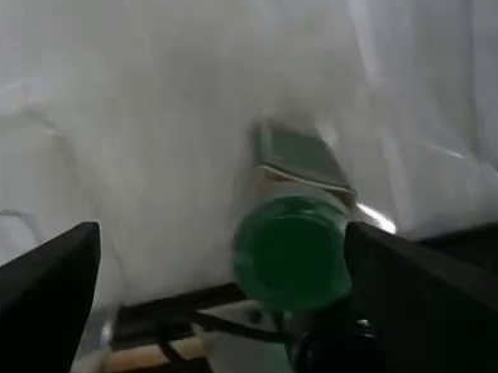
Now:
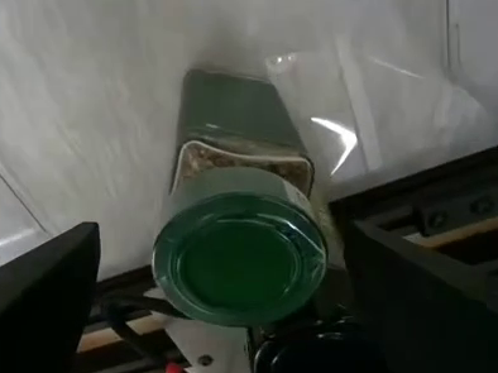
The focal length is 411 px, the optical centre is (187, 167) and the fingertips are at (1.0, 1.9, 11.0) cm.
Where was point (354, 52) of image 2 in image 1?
[391, 122]
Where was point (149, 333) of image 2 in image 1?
[192, 359]
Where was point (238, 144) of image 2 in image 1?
[298, 170]
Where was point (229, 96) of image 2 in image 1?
[289, 142]
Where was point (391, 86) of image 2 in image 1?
[423, 156]
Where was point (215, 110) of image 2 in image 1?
[279, 148]
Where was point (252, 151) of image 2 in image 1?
[308, 176]
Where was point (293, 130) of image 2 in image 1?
[341, 173]
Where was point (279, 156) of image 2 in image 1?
[329, 185]
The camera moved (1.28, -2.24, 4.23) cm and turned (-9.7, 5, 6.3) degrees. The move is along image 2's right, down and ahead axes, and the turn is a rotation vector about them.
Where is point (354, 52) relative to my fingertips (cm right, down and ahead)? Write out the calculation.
Same point in image 1: (391, 122)
Lens distortion: small
Without the rotation = (391, 122) rotated by (9.7, -5, -6.3) degrees = (345, 32)
Disparity in y = 32 - 52 = -20 px
Pixels from centre = 32 - 167 = -135 px
Depth = (focal length * move down - pixels from centre * move ahead) / disparity = (411 * (-2.24) - (-135) * 4.23) / (-20) = (-920.64 - (-571.05)) / (-20) = -349.59 / (-20) = 17.5 cm
Right of the camera = (x - centre x) * depth / focal length = (354 - 187) * 17.5 / 411 = 7.1 cm
Down from the camera = (y - centre y) * depth / focal length = (52 - 167) * 17.5 / 411 = -4.9 cm
Offset = (right, down, depth) - fingertips = (7.1, -4.9, 17.5) - (1.0, 1.9, 11.0) = (6.1, -6.8, 6.5) cm
Is that point where the fingertips would close? no
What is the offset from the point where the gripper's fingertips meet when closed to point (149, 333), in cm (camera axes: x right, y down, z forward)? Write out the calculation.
Same point in image 1: (192, 359)
Lens distortion: small
Without the rotation = (192, 359) rotated by (9.7, -5, -6.3) degrees = (173, 280)
Disparity in y = 280 - 333 = -53 px
Pixels from centre = 280 - 167 = 113 px
Depth = (focal length * move down - pixels from centre * move ahead) / disparity = (411 * (-2.24) - 113 * 4.23) / (-53) = (-920.64 - 477.99) / (-53) = -1398.63 / (-53) = 26.4 cm
Right of the camera = (x - centre x) * depth / focal length = (149 - 187) * 26.4 / 411 = -2.4 cm
Down from the camera = (y - centre y) * depth / focal length = (333 - 167) * 26.4 / 411 = 10.7 cm
Offset = (right, down, depth) - fingertips = (-2.4, 10.7, 26.4) - (1.0, 1.9, 11.0) = (-3.4, 8.8, 15.4) cm
Is that point where the fingertips would close? no
